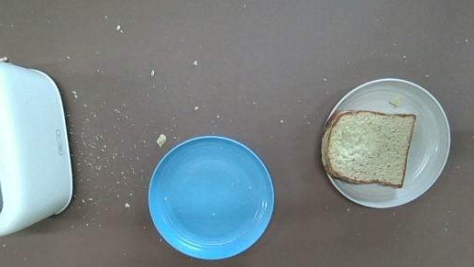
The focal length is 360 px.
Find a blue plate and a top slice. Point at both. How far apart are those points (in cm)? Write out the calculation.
Blue plate: pixel (211, 186), depth ≈ 57.4 cm
Top slice: pixel (366, 144), depth ≈ 53.0 cm
Gap across the image ≈ 24.1 cm
Depth gap = 57.4 - 53.0 = 4.4 cm
Distance = √(gap across the image² + depth gap²) = √(24.1² + 4.4²) = 24.5 cm
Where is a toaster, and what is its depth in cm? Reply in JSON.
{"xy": [1, 107], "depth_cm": 41.0}
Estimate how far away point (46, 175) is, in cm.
48.2
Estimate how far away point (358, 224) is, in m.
0.582
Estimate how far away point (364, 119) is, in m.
0.524
